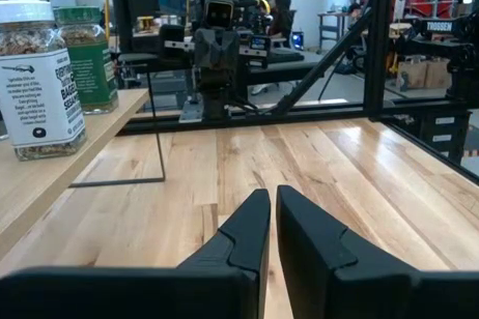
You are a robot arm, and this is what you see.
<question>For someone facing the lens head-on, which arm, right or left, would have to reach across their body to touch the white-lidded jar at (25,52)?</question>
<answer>left</answer>
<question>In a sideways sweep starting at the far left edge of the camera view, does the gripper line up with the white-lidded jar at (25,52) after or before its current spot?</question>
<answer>before</answer>
